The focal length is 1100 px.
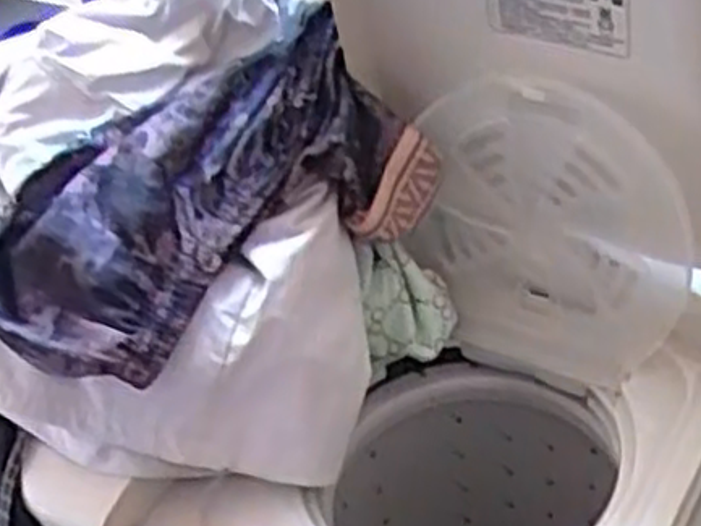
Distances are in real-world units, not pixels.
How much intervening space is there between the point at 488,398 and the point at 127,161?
339 mm

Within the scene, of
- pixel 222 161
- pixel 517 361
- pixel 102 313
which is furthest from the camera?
pixel 517 361

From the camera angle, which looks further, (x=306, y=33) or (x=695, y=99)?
(x=306, y=33)

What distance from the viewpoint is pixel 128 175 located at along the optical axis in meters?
0.69

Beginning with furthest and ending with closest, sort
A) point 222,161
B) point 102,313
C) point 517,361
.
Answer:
point 517,361 > point 222,161 > point 102,313

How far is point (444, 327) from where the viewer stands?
787 millimetres

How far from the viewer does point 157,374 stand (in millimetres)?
653

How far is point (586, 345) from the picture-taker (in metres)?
0.77

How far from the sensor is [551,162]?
28.34 inches

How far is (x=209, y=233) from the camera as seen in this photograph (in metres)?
0.69

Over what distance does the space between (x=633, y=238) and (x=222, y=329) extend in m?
0.28

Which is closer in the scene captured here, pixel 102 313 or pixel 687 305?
pixel 102 313

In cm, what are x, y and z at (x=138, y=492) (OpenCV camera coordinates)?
(-13.7, 14.9, 72.3)

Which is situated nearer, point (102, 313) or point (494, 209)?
point (102, 313)

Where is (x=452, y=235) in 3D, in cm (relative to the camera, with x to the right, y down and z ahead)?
(7.5, -2.0, 79.8)

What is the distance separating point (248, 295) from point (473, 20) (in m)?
0.24

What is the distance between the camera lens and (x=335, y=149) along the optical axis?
0.71 m

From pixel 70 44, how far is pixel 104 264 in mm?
166

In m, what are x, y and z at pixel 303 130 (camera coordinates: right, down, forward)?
(-0.031, -0.089, 0.742)

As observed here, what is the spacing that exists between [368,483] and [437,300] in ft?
0.64

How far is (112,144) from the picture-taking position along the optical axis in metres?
0.70

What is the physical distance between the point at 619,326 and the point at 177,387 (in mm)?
304

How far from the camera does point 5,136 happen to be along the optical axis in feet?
2.39
